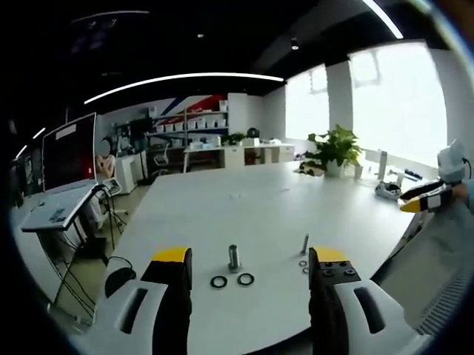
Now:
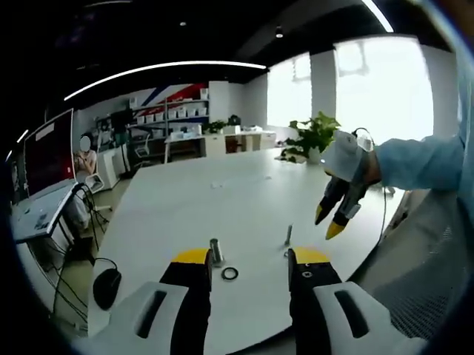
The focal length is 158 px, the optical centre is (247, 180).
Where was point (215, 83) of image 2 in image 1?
[234, 95]
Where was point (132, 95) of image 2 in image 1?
[152, 104]
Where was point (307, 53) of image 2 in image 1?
[323, 65]
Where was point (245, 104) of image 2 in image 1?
[264, 117]
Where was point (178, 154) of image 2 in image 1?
[197, 165]
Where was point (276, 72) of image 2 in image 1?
[294, 85]
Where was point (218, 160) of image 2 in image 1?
[237, 171]
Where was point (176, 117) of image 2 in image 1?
[195, 128]
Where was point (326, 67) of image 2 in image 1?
[341, 78]
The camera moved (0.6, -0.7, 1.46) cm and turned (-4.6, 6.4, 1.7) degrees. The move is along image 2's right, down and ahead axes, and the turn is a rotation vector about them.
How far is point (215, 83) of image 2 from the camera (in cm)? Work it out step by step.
Match in image 1: (234, 95)
Lens distortion: too large to triangulate
Depth ≈ 482.4 cm
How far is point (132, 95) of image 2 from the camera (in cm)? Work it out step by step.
Match in image 1: (152, 104)
Lens distortion: too large to triangulate
Depth ≈ 390.0 cm
